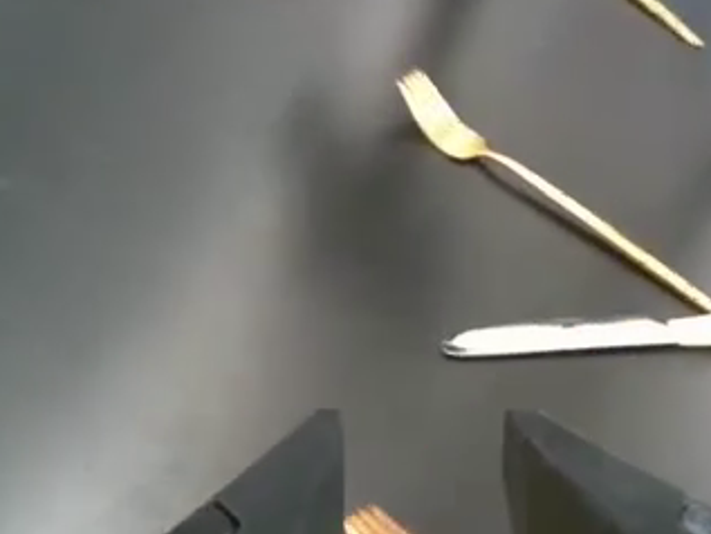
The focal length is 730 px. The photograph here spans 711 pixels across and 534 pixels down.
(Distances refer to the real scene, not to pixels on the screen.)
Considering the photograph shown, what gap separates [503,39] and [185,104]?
20.4cm

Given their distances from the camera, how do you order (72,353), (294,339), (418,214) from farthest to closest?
(418,214) → (294,339) → (72,353)

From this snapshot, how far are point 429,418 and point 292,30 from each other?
0.228 m

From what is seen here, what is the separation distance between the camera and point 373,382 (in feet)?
0.872

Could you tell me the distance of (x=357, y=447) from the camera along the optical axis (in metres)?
0.247

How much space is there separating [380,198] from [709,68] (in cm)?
28.7

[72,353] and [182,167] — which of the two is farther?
[182,167]

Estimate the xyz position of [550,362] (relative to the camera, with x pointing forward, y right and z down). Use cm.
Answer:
(29.4, 7.9, 3.9)

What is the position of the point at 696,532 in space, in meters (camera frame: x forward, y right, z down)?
(0.065, 0.032, 0.025)

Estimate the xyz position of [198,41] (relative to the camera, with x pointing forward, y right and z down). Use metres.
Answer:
(0.364, -0.077, -0.110)

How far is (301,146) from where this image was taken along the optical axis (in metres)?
0.336

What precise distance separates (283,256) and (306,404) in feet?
0.218

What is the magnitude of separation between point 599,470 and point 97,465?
0.181m

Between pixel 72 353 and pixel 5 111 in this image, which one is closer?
pixel 72 353

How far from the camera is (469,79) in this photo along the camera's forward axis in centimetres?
40.3

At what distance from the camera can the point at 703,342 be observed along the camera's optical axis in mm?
317

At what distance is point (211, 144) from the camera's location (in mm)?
322

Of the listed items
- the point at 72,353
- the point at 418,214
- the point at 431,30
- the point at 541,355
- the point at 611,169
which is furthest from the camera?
the point at 431,30

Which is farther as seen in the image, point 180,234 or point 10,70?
point 10,70

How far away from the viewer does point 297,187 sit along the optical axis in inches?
12.57

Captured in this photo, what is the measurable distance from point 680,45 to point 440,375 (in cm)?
34.0

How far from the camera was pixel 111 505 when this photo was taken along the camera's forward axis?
215 mm

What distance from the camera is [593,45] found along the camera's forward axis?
18.18 inches
